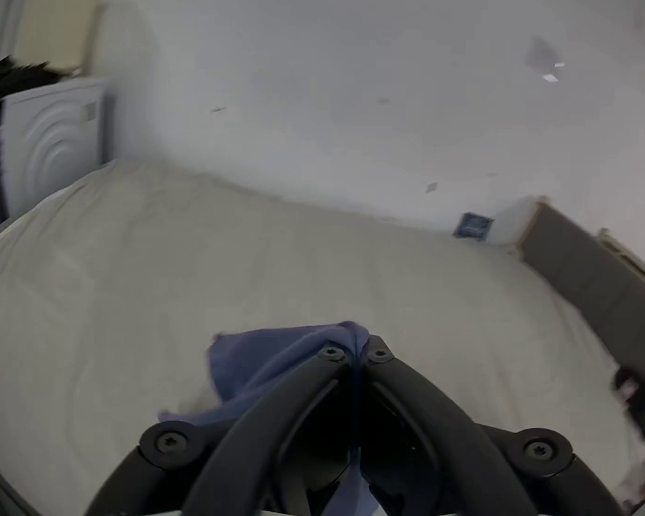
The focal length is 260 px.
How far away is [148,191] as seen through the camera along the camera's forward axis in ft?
2.649

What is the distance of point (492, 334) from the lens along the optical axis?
61.1 cm

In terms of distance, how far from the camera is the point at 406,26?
27.78 inches

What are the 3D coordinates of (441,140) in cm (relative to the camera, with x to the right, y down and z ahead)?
(49.3, -48.7, 95.0)

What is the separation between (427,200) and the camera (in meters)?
1.102

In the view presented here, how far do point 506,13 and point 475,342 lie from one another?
1296mm

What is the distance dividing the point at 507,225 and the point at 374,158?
80.2 cm

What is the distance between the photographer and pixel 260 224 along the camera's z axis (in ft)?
2.768

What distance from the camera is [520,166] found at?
969 millimetres

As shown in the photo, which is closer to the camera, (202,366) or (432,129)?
(202,366)

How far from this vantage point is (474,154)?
3.174ft

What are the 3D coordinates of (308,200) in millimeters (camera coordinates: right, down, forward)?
(-64, -246, 1132)

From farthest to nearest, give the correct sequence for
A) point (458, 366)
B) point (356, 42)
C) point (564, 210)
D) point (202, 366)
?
point (564, 210)
point (356, 42)
point (458, 366)
point (202, 366)

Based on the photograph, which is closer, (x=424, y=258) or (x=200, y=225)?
(x=200, y=225)

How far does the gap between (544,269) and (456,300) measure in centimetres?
60.9

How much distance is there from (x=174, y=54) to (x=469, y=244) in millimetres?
1609

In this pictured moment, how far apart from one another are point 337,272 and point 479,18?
1.155 meters

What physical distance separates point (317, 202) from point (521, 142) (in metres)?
1.006

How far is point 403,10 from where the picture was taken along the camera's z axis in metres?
0.669

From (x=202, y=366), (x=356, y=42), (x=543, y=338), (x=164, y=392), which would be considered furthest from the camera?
(x=356, y=42)

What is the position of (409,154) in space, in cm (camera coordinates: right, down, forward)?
(35.7, -42.8, 99.6)

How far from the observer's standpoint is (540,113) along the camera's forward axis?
0.810m

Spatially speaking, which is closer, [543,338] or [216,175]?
[543,338]
